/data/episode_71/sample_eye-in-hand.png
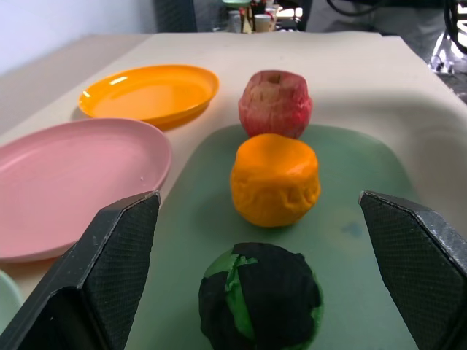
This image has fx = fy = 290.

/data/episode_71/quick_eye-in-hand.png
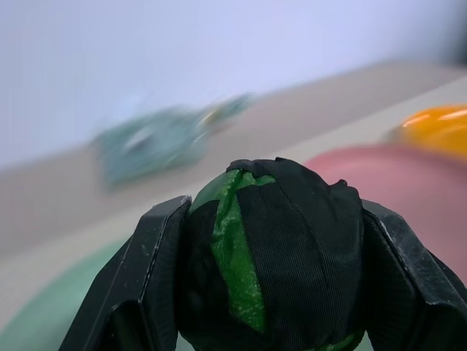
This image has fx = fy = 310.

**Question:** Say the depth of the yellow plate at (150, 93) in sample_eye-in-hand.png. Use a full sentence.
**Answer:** From the look of it, the yellow plate at (150, 93) in sample_eye-in-hand.png is 0.444 m from the camera.

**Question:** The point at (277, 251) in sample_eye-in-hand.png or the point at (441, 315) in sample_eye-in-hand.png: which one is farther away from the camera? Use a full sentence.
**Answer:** In terms of distance to the camera, between the point at (277, 251) in sample_eye-in-hand.png and the point at (441, 315) in sample_eye-in-hand.png the larger belongs to the point at (277, 251) in sample_eye-in-hand.png.

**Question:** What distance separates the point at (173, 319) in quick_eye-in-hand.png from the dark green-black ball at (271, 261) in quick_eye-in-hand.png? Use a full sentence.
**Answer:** The distance of the point at (173, 319) in quick_eye-in-hand.png from the dark green-black ball at (271, 261) in quick_eye-in-hand.png is about 0.028 m.

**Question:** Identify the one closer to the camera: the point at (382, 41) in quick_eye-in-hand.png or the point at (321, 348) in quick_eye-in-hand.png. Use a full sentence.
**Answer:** Between the point at (382, 41) in quick_eye-in-hand.png and the point at (321, 348) in quick_eye-in-hand.png, the one closer to the camera is the point at (321, 348) in quick_eye-in-hand.png.

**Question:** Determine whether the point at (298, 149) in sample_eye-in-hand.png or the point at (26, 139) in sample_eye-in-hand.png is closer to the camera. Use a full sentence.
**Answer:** From the camera's viewpoint, the closer of the point at (298, 149) in sample_eye-in-hand.png and the point at (26, 139) in sample_eye-in-hand.png is the point at (298, 149) in sample_eye-in-hand.png.

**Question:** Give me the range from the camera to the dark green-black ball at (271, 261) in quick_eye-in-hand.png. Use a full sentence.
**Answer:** The distance from the camera to the dark green-black ball at (271, 261) in quick_eye-in-hand.png is 0.063 m.

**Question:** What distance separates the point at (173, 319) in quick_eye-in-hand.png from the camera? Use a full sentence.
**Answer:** From where the picture was taken, the point at (173, 319) in quick_eye-in-hand.png is about 0.072 m away.

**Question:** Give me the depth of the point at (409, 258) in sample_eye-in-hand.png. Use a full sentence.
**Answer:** The point at (409, 258) in sample_eye-in-hand.png appears at a camera distance of 0.074 m.

